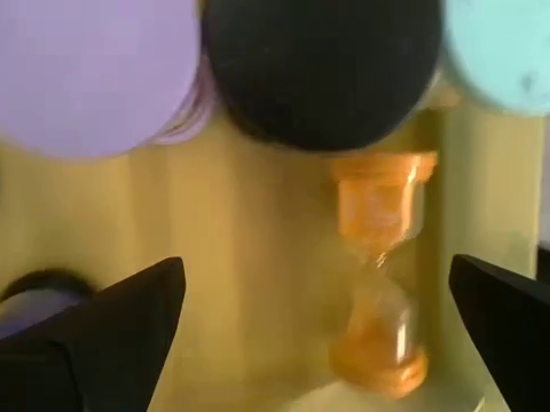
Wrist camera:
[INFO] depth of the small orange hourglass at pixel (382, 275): 17.1 cm.
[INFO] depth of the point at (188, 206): 16.9 cm.
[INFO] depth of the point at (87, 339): 6.3 cm.
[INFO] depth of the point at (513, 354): 7.9 cm.
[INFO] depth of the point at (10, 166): 15.8 cm.
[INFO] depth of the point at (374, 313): 16.1 cm.
